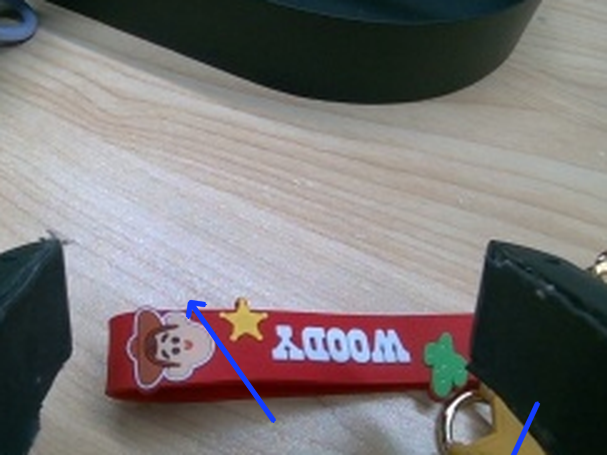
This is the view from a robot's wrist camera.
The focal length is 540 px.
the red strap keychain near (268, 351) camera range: 111 millimetres.
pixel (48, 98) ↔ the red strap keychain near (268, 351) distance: 110 millimetres.
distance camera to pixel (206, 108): 171 millimetres.
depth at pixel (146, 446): 107 millimetres.
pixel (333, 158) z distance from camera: 166 millimetres.
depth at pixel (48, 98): 162 millimetres.
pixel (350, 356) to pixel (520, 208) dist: 77 millimetres.
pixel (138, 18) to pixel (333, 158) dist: 83 millimetres.
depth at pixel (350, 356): 119 millimetres.
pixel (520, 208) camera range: 166 millimetres.
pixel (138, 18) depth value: 180 millimetres.
